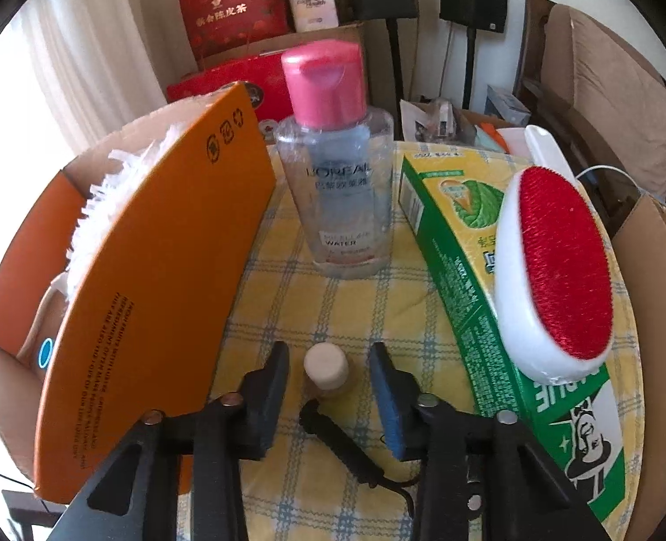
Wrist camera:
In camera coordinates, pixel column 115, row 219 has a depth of 7 cm.
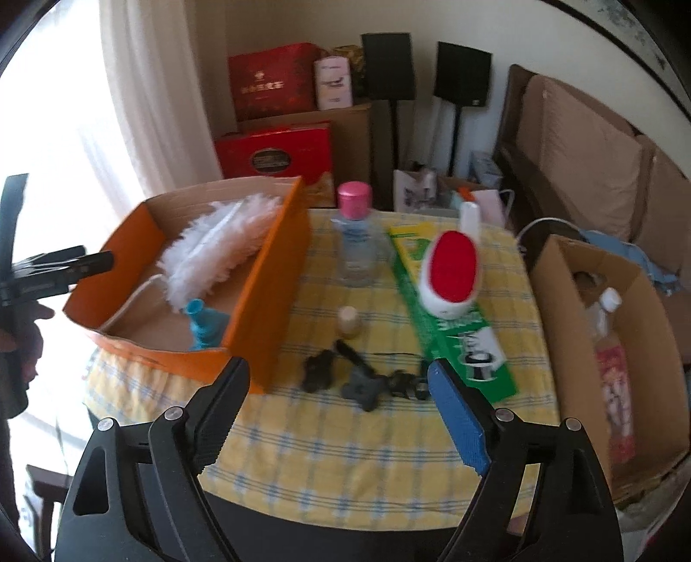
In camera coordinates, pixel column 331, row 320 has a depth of 28 cm.
